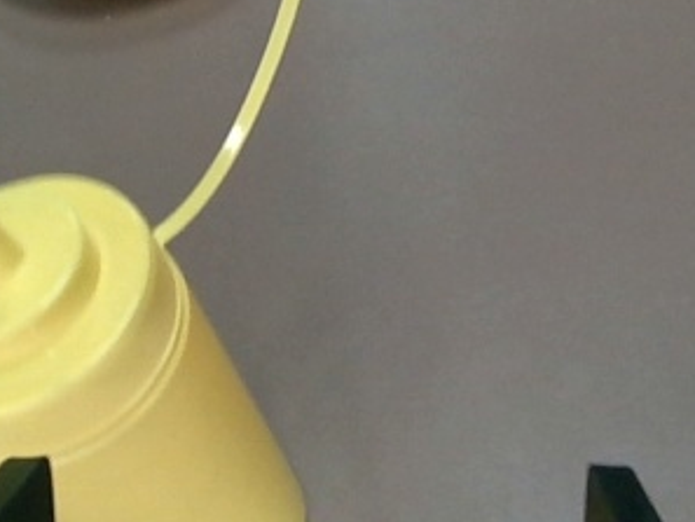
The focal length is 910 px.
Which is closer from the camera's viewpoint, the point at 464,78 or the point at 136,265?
the point at 136,265

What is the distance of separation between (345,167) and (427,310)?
85 millimetres

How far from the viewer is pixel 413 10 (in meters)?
0.464

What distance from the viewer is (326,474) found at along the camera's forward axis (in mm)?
337

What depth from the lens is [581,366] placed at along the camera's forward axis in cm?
34.1

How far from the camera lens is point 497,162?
0.400 meters

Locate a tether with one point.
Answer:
[263, 83]

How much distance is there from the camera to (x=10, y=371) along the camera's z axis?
7.59 inches

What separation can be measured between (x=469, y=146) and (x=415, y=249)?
0.195 ft

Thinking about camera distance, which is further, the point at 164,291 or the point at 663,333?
the point at 663,333

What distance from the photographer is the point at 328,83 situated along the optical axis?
0.445 m

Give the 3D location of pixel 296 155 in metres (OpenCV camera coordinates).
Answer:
(-0.024, -0.050, 0.423)

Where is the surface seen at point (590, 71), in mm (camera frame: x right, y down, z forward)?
(116, -90, 420)

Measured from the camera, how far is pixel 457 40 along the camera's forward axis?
44.7cm

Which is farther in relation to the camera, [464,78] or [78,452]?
[464,78]

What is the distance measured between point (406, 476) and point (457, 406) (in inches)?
1.25

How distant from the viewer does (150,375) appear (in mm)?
207

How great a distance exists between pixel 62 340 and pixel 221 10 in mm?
337
